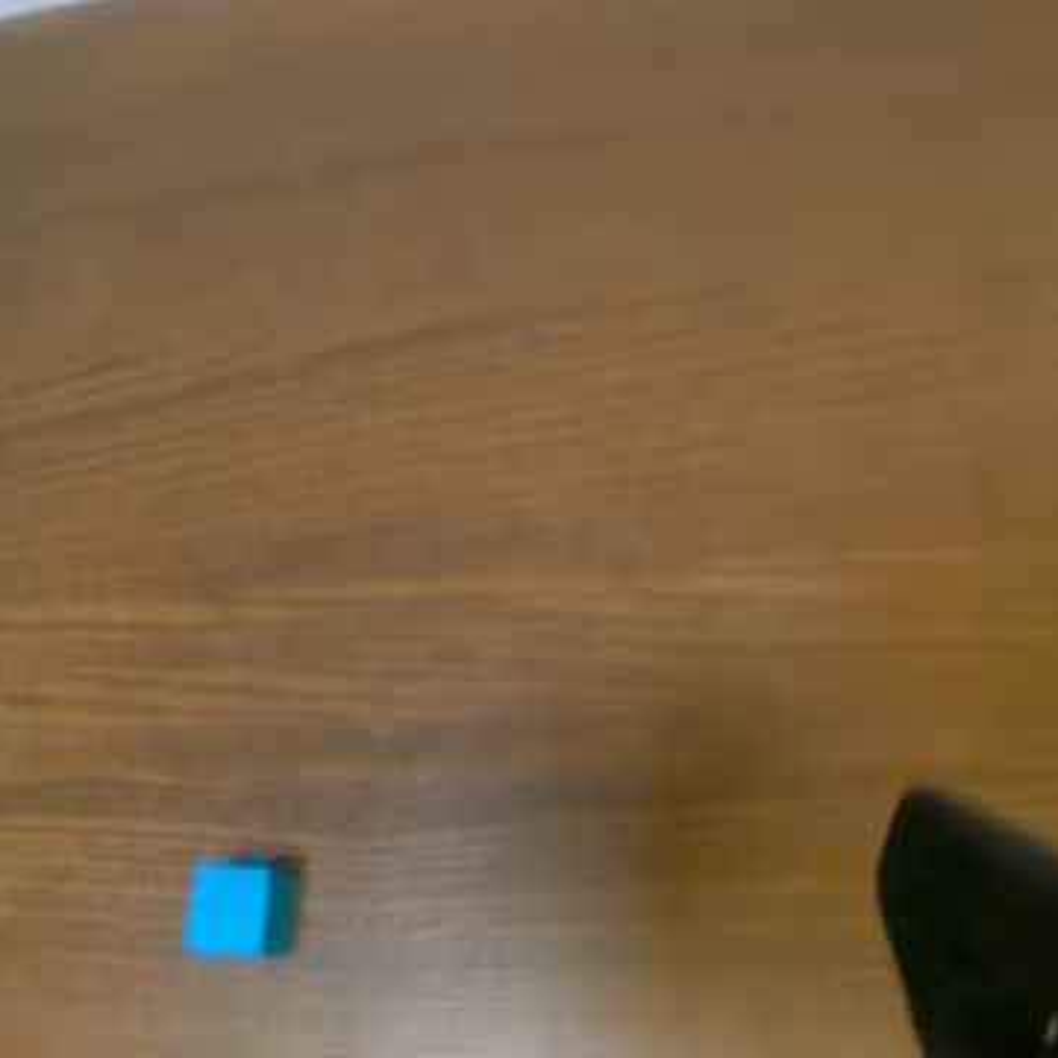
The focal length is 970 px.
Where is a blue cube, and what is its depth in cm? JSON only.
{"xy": [245, 894], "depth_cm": 29.9}
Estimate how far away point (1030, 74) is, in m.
0.391
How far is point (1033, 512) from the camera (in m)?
0.318
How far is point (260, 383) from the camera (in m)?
0.415
